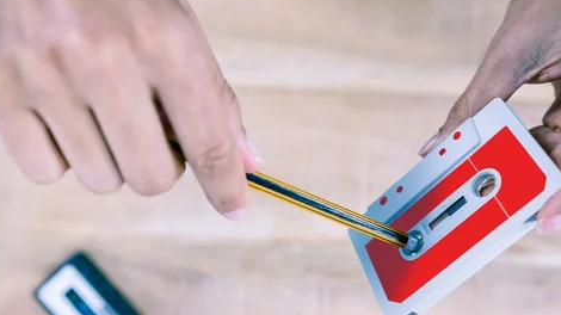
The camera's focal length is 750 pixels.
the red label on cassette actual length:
8.9 cm.
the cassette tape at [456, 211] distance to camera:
34.2 cm.
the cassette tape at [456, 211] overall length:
10.3 cm.
